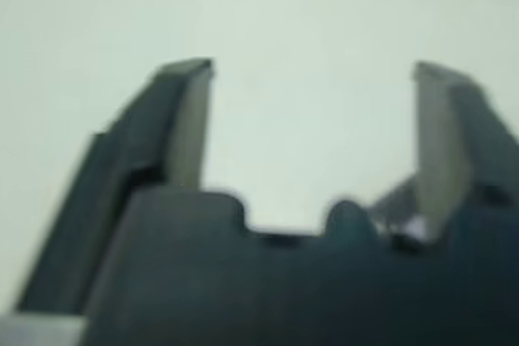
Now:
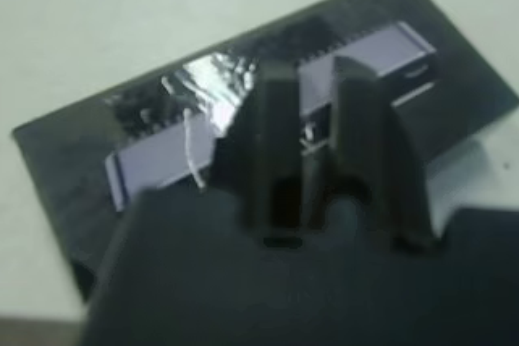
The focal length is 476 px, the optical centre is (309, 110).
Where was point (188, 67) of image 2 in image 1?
hidden
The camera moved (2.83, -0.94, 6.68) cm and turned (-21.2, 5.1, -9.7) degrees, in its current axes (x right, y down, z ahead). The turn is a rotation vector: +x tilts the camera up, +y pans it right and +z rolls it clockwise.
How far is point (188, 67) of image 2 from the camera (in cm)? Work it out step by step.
In image 1: hidden, so can't triangulate
Estimated depth ≈ 12.7 cm
